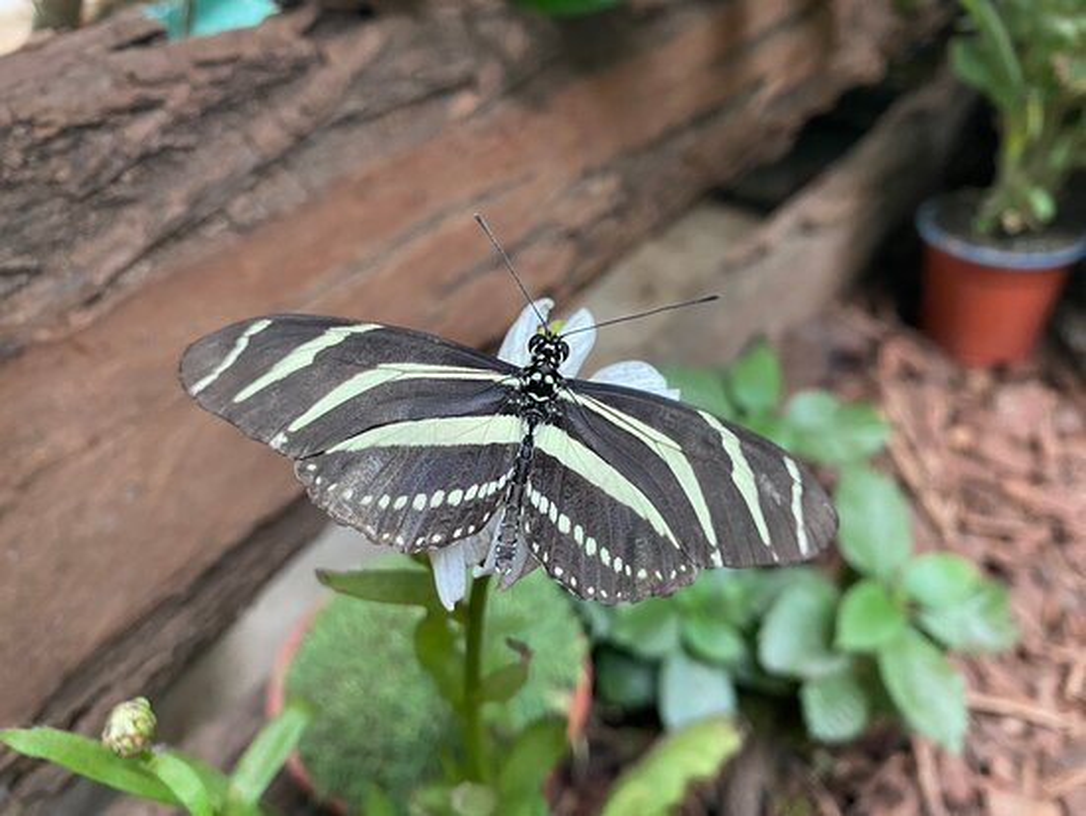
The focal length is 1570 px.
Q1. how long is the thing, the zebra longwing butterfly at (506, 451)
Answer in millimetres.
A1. 82

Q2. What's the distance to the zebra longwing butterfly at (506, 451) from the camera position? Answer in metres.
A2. 0.194

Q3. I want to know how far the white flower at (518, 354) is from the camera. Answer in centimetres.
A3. 21.2

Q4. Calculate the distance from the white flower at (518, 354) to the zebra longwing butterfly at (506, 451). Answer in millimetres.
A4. 22

